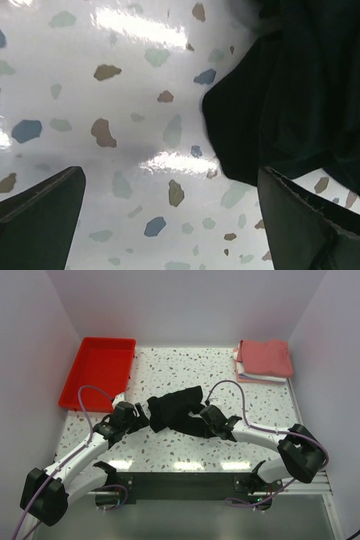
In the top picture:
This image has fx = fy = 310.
Compute the distance along the gripper's forward axis from the finger tips to the black t-shirt at (325, 47).
=> Still 2.7 cm.
sideways offset the black t-shirt at (325, 47) vs gripper
=> About 6.6 cm right, I think.
